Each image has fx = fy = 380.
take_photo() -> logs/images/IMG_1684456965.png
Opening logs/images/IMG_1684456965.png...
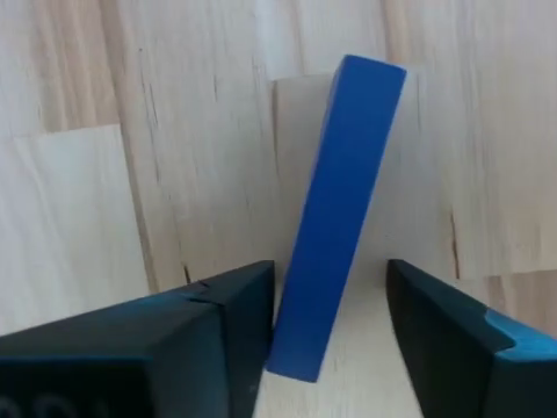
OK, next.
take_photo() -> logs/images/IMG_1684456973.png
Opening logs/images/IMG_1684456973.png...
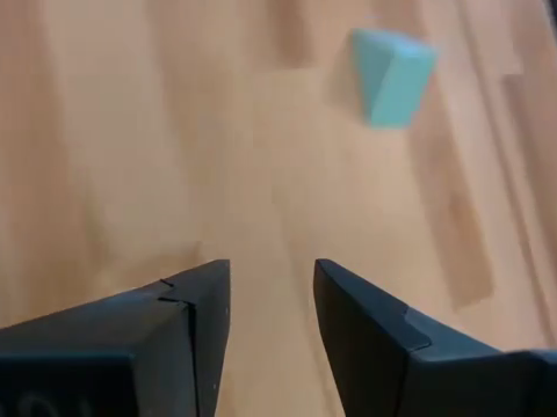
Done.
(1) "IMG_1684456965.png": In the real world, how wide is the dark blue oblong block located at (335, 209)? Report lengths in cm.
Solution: About 1.4 cm.
